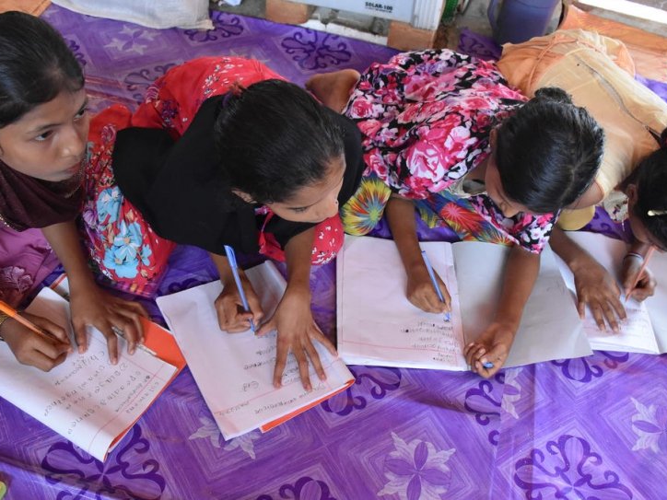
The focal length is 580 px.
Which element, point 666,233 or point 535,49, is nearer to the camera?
point 666,233

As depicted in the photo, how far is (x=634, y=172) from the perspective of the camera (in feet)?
3.98

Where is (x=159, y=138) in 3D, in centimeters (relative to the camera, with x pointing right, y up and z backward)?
(-33, 21, -108)

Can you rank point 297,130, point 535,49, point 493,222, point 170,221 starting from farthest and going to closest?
point 535,49, point 493,222, point 170,221, point 297,130

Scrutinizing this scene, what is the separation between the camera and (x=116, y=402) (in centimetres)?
100

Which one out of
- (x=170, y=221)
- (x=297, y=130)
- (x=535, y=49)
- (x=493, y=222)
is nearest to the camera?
(x=297, y=130)

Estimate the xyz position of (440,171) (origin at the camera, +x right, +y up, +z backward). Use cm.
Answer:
(20, 15, -110)

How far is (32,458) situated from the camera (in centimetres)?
95

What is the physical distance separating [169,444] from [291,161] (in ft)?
1.81

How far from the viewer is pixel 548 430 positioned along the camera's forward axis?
1089 mm

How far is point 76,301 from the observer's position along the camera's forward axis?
106 centimetres

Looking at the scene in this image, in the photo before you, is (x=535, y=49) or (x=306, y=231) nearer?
(x=306, y=231)

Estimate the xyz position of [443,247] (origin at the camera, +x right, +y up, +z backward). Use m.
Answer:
(0.25, 0.01, -1.30)

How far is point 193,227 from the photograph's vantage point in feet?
3.29

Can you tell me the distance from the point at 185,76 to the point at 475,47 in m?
1.07

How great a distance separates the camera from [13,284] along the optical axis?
1129mm

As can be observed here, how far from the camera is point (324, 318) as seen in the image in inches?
46.3

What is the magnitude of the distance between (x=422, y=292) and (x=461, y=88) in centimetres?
46

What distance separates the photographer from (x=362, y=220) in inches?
50.3

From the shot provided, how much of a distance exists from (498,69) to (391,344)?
806 mm

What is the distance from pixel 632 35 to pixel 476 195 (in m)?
1.27

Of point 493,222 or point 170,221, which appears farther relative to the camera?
point 493,222

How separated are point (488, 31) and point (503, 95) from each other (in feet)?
2.74
